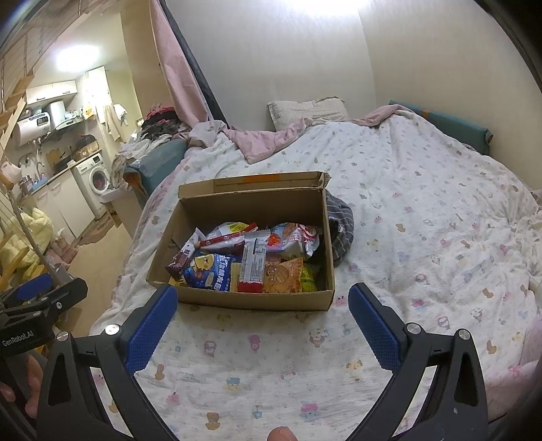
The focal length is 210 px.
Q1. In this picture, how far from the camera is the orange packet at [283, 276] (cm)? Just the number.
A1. 28.0

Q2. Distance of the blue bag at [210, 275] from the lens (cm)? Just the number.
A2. 31.2

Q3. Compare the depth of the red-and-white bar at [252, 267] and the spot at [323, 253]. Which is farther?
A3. spot at [323, 253]

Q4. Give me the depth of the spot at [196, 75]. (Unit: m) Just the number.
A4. 1.010

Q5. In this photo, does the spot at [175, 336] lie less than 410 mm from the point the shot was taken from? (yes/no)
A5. yes

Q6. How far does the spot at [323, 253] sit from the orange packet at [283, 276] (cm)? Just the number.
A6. 11.0

